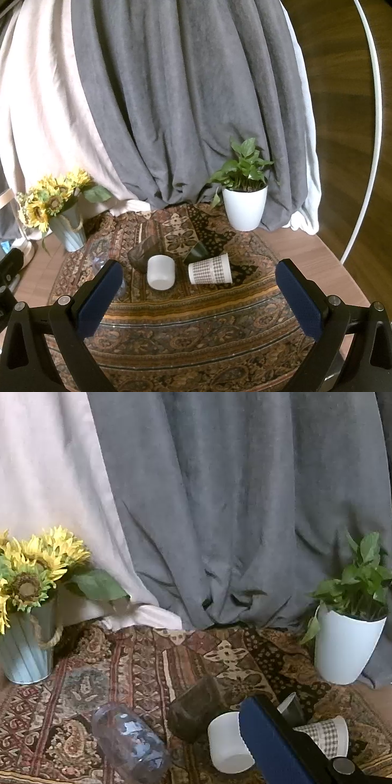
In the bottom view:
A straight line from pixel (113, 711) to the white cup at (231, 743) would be 6.5 inches long.
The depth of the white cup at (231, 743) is 15.5 inches.
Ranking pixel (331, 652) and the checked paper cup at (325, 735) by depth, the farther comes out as pixel (331, 652).
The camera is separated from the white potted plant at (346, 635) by 21.4 inches.
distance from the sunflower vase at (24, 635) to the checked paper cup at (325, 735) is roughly 19.2 inches
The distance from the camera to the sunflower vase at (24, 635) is 18.9 inches.
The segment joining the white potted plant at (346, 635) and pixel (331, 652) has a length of 2.1 inches.
